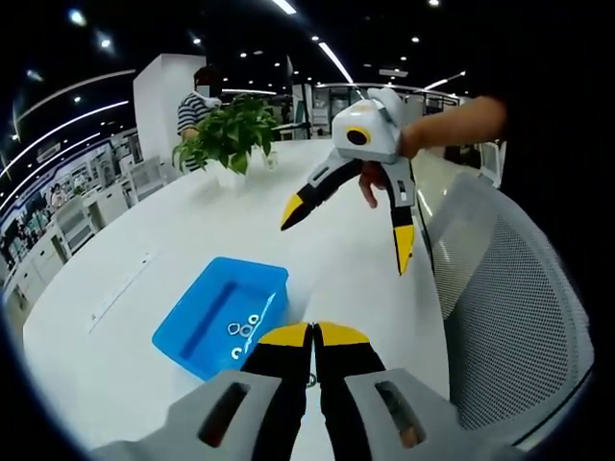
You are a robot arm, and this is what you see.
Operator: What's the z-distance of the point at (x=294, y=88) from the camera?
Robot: 1774 millimetres
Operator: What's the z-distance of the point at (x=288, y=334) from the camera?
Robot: 93 millimetres
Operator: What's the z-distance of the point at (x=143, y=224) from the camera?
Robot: 530 millimetres
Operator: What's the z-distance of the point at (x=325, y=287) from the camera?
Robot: 295 millimetres
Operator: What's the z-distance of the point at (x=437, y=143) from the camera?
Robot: 244 millimetres
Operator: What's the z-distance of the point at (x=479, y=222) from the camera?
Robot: 263 millimetres
